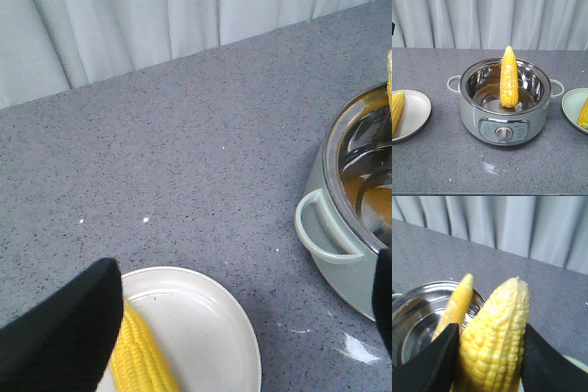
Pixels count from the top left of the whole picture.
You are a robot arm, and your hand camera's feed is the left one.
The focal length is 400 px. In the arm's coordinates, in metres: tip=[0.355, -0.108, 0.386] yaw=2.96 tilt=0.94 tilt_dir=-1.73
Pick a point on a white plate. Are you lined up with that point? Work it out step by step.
White plate: pixel (217, 327)
Spot straight below the gripper: (247, 383)
Offset right in the image ≈ -0.030 m
Offset up in the image ≈ 0.046 m
Image right, in the arm's axes = (cos(yaw), sin(yaw)) = (cos(2.96), sin(2.96)) = (-0.984, 0.181)
Image up, in the arm's axes = (-sin(yaw), cos(yaw)) = (-0.181, -0.984)
Move = offset right × image right + offset up × image up = -0.030 × (-0.984, 0.181) + 0.046 × (-0.181, -0.984) = (0.021, -0.051) m
Target = tip + move = (0.355, -0.108) + (0.021, -0.051) = (0.376, -0.159) m
Distance to move = √(0.021² + (-0.051)²) = 0.055 m
Lined up (within 0.02 m)? 0.055 ≥ 0.02, so no
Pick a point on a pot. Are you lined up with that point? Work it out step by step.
Pot: pixel (338, 246)
Spot straight below the gripper: (247, 383)
Offset right in the image ≈ 0.079 m
Offset up in the image ≈ 0.098 m
Image right, in the arm's axes = (cos(yaw), sin(yaw)) = (cos(2.96), sin(2.96)) = (-0.984, 0.181)
Image up, in the arm's axes = (-sin(yaw), cos(yaw)) = (-0.181, -0.984)
Move = offset right × image right + offset up × image up = 0.079 × (-0.984, 0.181) + 0.098 × (-0.181, -0.984) = (-0.095, -0.082) m
Target = tip + move = (0.355, -0.108) + (-0.095, -0.082) = (0.260, -0.190) m
Distance to move = √((-0.095)² + (-0.082)²) = 0.125 m
Lined up (within 0.02 m)? 0.125 ≥ 0.02, so no
